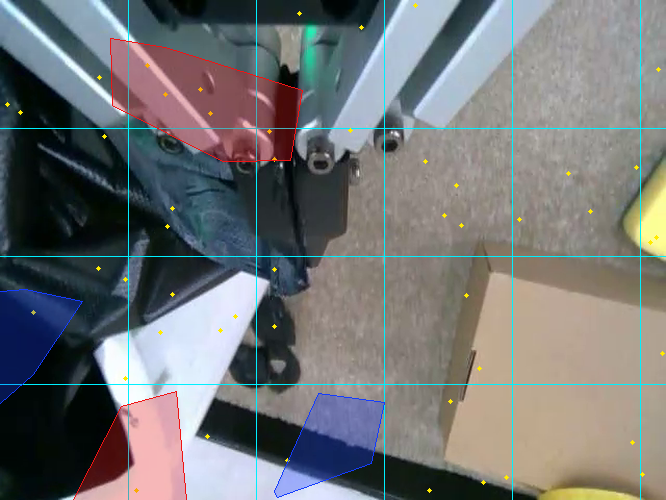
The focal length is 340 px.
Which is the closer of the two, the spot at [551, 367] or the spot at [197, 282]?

The spot at [197, 282]

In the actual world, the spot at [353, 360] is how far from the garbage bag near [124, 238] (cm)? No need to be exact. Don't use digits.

Thirty-five centimetres

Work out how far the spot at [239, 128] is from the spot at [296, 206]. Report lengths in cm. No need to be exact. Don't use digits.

Three centimetres

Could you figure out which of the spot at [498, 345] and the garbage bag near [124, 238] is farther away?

The spot at [498, 345]

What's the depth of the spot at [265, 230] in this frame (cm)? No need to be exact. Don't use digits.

Twelve centimetres

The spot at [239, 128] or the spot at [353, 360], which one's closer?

The spot at [239, 128]

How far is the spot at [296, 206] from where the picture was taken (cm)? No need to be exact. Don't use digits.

Eleven centimetres

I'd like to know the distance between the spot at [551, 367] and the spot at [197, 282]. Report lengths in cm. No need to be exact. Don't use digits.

Thirty-one centimetres

